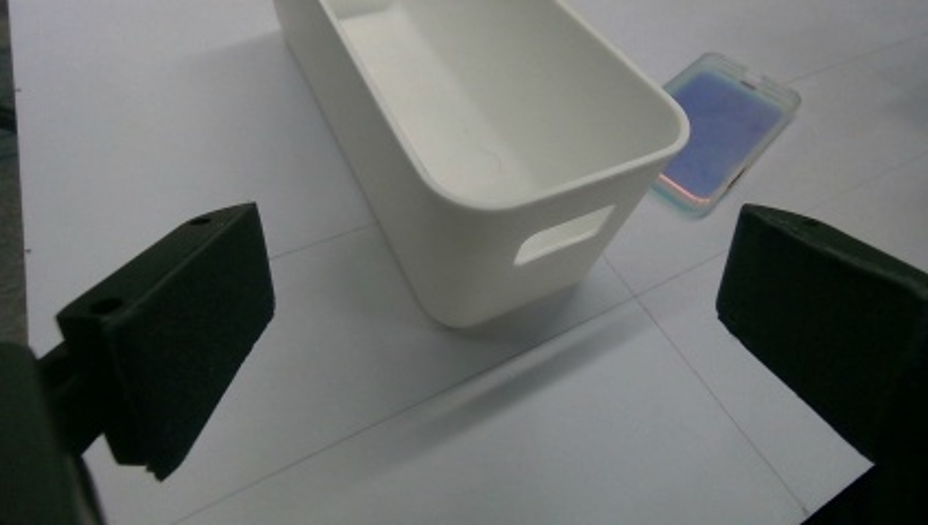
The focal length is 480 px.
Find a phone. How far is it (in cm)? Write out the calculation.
Pixel: (738, 106)
Edge pixels: (666, 86), (750, 162)
Span in pixels = sqrt((750 - 666)^2 + (162 - 86)^2) = 113 px
Physical span ≈ 7.8 cm
Distance from the camera = focal length * physical span / span in pixels = 480 * 7.8 / 113 = 33.1 cm
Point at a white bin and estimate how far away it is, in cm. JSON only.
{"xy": [511, 134], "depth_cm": 26.7}
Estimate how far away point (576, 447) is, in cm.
19.1
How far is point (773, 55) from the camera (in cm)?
36.4
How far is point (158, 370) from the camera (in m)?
0.063
